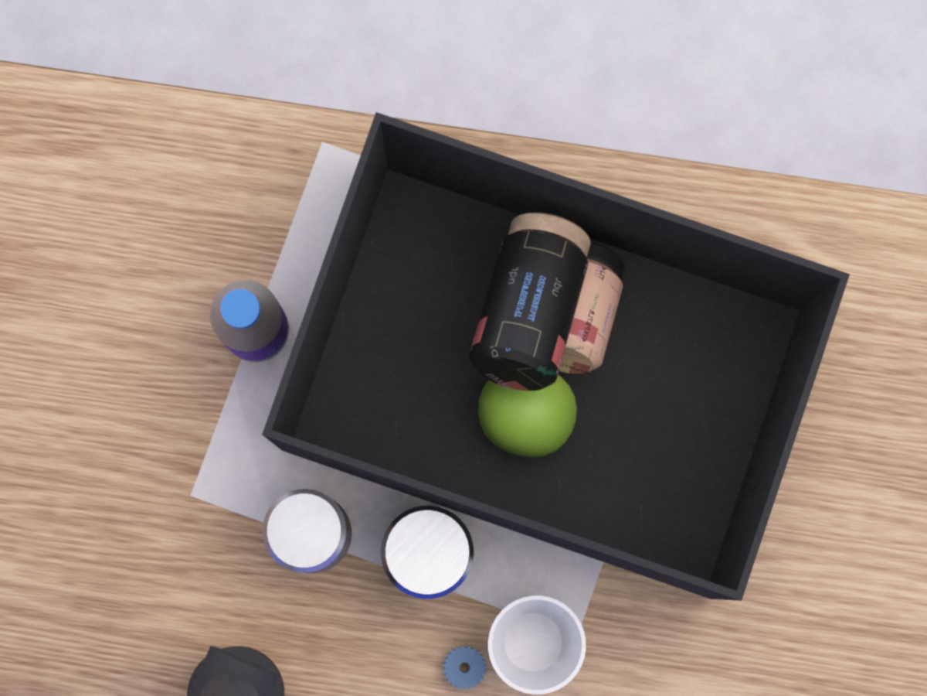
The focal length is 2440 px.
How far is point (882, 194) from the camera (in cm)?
208.0
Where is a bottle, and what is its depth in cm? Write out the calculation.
Position in the image: (249, 321)
Edges: (225, 345), (274, 296)
Apparent span = √((274 − 225)² + (345 − 296)²) = 69 px
Actual span ≈ 5.5 cm
Distance from the camera = focal length × actual span ÷ apparent span = 2440 × 5.5 ÷ 69 = 194.5 cm
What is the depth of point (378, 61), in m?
2.708
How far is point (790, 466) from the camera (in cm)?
205.7
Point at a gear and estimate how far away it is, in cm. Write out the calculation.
Position in the image: (460, 675)
Edges: (445, 667), (486, 667)
Apparent span = 486 − 445 = 41 px
Actual span ≈ 3.4 cm
Distance from the camera = focal length × actual span ÷ apparent span = 2440 × 3.4 ÷ 41 = 202.3 cm
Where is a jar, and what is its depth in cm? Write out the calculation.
Position in the image: (531, 302)
Edges: (507, 386), (555, 216)
Apparent span = √((555 − 507)² + (386 − 216)²) = 177 px
Actual span ≈ 14.0 cm
Distance from the camera = focal length × actual span ÷ apparent span = 2440 × 14.0 ÷ 177 = 193.0 cm
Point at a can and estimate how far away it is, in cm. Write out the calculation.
Position in the image: (427, 552)
Edges: (381, 552), (473, 552)
Apparent span = 473 − 381 = 92 px
Actual span ≈ 7.3 cm
Distance from the camera = focal length × actual span ÷ apparent span = 2440 × 7.3 ÷ 92 = 193.6 cm
